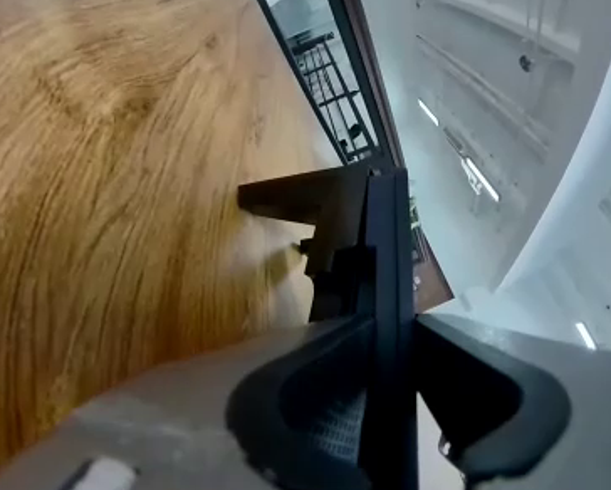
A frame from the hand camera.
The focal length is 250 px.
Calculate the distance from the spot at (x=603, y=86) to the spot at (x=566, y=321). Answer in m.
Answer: 4.872
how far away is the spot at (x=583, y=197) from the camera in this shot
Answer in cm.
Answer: 151.7
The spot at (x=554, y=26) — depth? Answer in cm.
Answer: 122.8
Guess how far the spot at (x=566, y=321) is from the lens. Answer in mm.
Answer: 3198
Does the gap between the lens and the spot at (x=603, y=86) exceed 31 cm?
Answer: yes
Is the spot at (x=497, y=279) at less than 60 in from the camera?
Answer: no
